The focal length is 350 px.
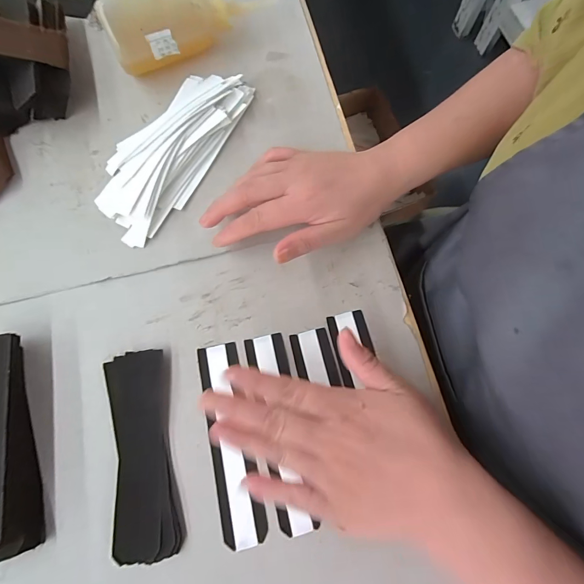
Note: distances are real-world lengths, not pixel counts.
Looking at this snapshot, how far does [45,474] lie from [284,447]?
0.621ft

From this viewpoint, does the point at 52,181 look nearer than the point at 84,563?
No

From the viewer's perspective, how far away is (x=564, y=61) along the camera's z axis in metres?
0.22

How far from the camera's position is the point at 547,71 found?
0.773ft

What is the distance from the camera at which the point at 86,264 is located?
0.32 meters

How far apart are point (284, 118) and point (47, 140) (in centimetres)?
23.7

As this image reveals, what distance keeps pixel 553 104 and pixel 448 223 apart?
0.19 meters

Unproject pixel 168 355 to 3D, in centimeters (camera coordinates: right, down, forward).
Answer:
(-10.1, 4.9, 29.8)

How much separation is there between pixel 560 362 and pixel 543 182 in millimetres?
99

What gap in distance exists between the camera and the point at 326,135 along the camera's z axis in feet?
1.10

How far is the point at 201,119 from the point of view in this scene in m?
0.32

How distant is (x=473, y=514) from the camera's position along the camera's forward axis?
0.677ft

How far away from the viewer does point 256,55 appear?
35.2 centimetres

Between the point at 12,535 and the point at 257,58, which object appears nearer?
the point at 12,535

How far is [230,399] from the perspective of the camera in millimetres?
237

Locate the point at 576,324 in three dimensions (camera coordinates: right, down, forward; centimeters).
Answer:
(14.7, 1.5, 17.7)

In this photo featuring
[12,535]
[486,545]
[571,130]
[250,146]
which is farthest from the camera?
[250,146]

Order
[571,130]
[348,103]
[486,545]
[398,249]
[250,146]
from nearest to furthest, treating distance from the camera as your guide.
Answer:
[571,130] → [486,545] → [250,146] → [398,249] → [348,103]

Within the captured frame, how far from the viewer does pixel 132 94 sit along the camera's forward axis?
354mm

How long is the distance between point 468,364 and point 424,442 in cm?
9.2

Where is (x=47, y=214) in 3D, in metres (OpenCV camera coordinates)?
(-0.225, -0.074, 0.328)

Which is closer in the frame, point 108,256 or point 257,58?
point 108,256
